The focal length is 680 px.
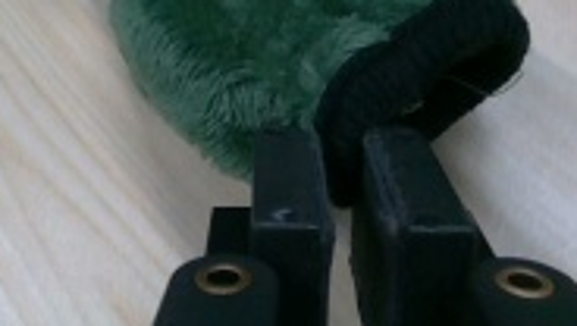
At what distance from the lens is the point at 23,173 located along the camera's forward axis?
154mm

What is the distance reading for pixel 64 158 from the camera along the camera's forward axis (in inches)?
6.06

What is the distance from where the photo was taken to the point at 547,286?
6.8 centimetres

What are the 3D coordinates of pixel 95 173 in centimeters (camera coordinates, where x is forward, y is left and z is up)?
(15.1, 4.3, -0.2)

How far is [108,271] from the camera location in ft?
0.462

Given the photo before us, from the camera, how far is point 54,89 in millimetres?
162

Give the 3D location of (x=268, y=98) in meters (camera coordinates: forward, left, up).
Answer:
(0.104, 0.003, 0.010)

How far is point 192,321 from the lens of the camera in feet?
0.205

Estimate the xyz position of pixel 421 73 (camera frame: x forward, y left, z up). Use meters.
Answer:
(0.099, -0.019, 0.013)

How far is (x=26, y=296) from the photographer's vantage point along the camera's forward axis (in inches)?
5.57

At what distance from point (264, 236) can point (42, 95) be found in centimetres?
11.0

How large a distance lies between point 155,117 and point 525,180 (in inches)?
3.16

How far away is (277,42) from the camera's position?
109mm

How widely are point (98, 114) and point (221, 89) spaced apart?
0.060 metres

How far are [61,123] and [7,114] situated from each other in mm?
15

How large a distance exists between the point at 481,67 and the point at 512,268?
51mm

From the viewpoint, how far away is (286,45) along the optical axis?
107mm

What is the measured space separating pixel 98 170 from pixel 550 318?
0.111 metres
